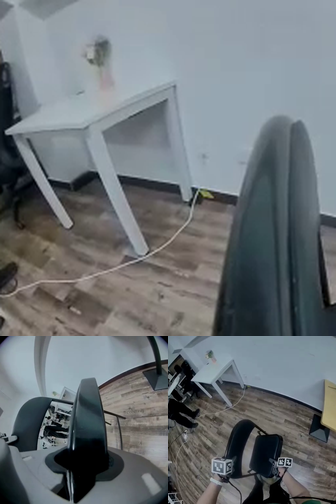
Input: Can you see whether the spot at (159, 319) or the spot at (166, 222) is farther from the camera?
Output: The spot at (166, 222)
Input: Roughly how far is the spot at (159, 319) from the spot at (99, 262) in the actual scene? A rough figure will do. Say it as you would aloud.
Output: Fifty-nine centimetres
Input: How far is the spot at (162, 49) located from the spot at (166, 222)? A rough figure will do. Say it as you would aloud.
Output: Ninety-eight centimetres
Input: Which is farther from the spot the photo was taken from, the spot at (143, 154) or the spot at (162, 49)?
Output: The spot at (143, 154)
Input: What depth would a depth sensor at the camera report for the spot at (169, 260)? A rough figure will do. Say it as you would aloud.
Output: One hundred thirty centimetres
